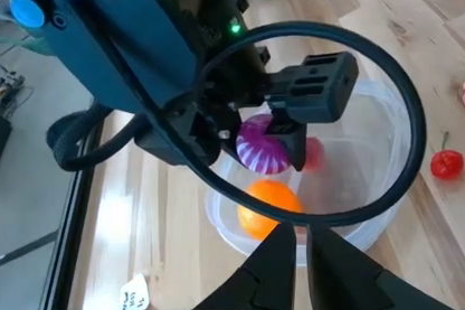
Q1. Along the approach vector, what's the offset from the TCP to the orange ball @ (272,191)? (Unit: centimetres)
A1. 17.9 cm

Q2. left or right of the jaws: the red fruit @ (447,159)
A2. Right

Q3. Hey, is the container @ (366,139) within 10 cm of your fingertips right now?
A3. No

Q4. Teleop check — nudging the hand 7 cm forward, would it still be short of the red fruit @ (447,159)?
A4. Yes

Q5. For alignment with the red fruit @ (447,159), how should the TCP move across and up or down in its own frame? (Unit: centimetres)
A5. Right by 12.1 cm / down by 2.4 cm

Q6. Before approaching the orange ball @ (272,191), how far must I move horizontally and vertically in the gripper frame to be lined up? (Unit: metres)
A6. Left by 0.012 m / down by 0.057 m

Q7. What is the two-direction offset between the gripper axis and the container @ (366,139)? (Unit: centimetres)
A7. Right by 7.4 cm / down by 2.5 cm

